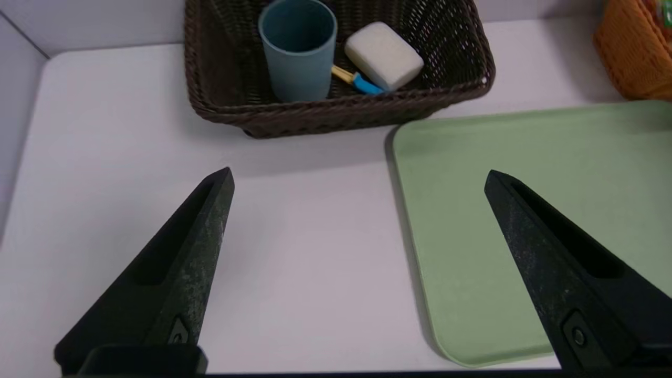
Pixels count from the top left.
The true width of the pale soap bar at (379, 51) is 4 inches.
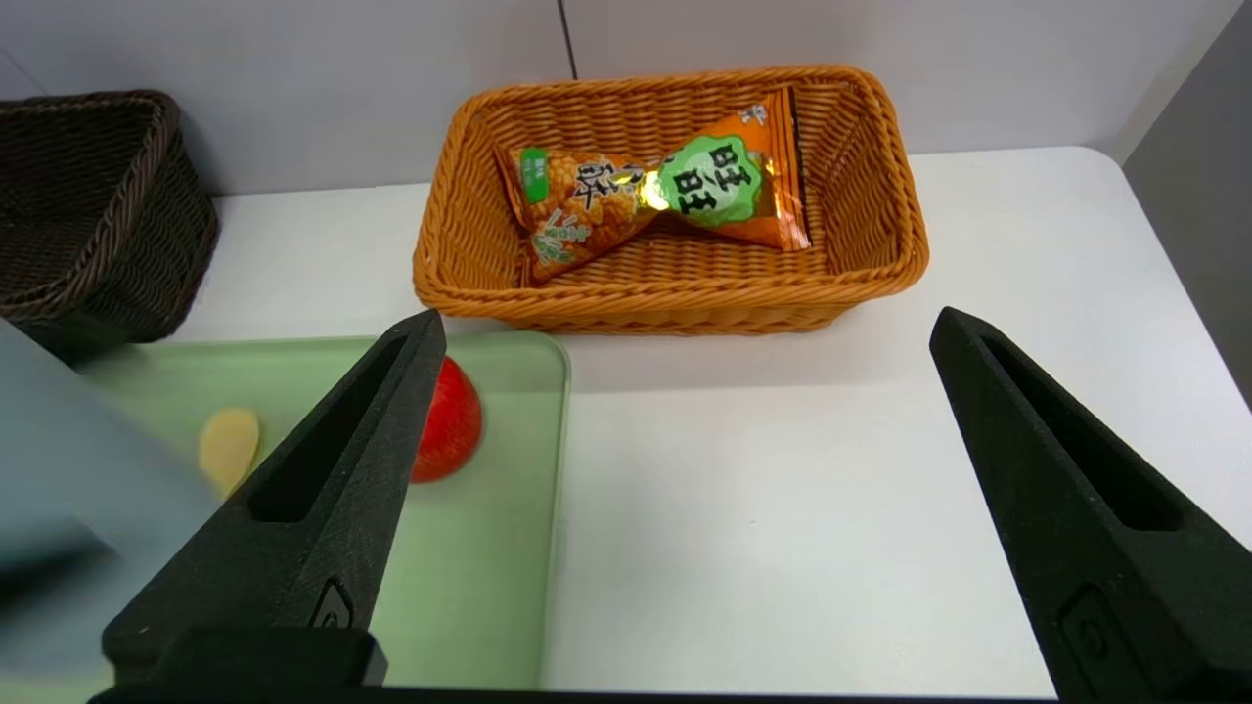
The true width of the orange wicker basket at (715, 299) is 7 inches.
